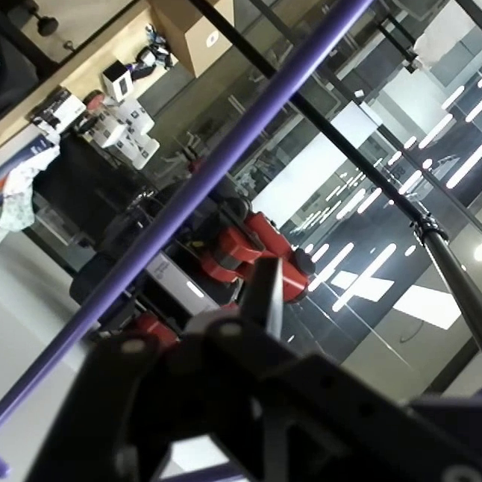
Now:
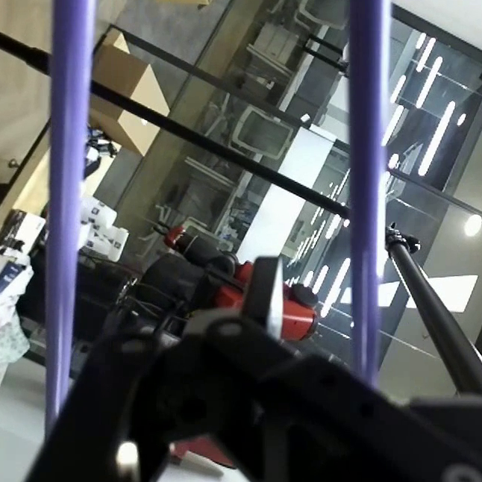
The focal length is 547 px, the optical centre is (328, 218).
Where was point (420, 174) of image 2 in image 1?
[448, 186]
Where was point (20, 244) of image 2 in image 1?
[56, 121]
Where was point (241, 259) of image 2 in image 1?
[255, 208]
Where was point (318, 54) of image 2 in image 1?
[391, 37]
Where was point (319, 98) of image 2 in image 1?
[376, 80]
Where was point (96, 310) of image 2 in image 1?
[106, 209]
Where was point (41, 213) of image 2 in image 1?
[84, 98]
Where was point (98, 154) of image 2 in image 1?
[154, 61]
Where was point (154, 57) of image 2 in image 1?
out of view
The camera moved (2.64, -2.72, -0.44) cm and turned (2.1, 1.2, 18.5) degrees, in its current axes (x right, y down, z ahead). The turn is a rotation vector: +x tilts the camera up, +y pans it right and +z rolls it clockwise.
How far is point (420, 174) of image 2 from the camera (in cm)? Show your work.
Same point in image 1: (448, 186)
Lens distortion: small
Without the rotation = (448, 186) rotated by (-2.1, -1.2, -18.5) degrees = (423, 172)
Shift in x = 423 - 420 = 3 px, too small to triangulate
Depth ~ 368.8 cm
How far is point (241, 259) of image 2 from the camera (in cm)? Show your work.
Same point in image 1: (255, 208)
Lens distortion: small
Without the rotation = (255, 208) rotated by (-2.1, -1.2, -18.5) degrees = (247, 253)
Shift in x = 247 - 241 = 6 px, too small to triangulate
Depth ~ 298.3 cm
